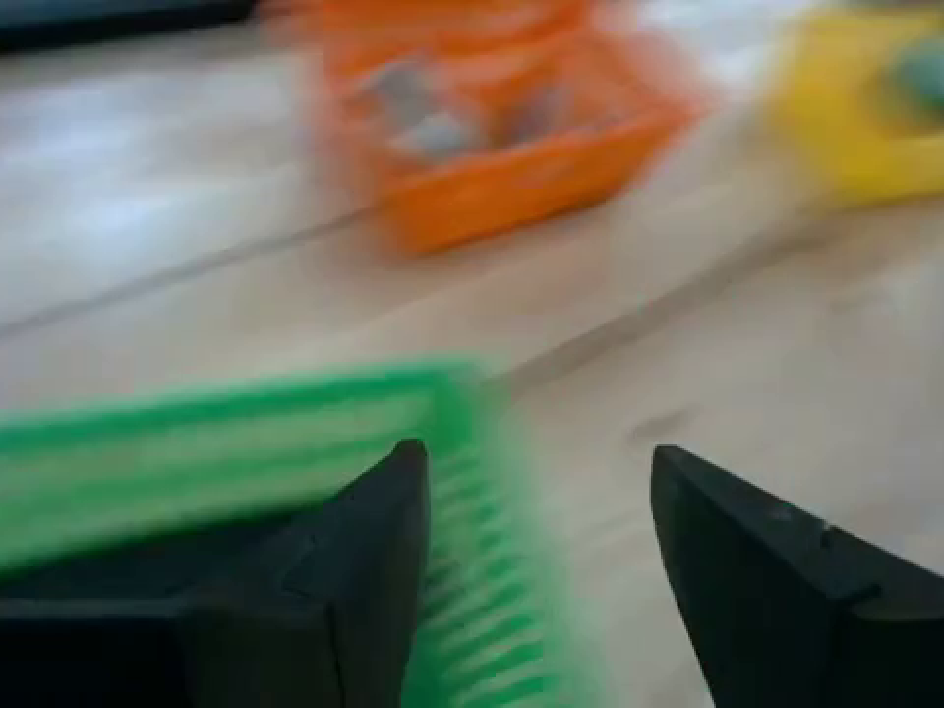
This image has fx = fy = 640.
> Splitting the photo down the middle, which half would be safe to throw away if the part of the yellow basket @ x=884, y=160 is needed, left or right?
left
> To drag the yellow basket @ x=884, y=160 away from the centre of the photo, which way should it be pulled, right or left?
right
